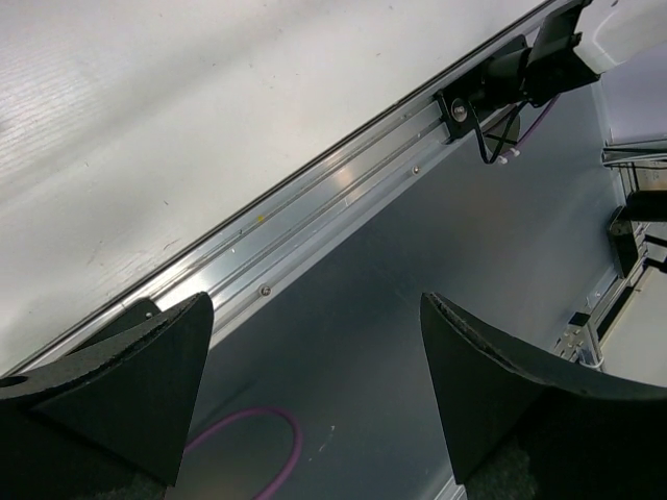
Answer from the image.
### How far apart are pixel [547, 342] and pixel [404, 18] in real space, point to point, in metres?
0.579 metres

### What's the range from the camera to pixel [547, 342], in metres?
0.722 metres

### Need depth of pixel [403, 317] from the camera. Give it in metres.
0.529 metres

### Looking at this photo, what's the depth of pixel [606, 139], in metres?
0.760 metres

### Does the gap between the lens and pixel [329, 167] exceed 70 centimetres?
no

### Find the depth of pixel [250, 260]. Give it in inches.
16.1 inches

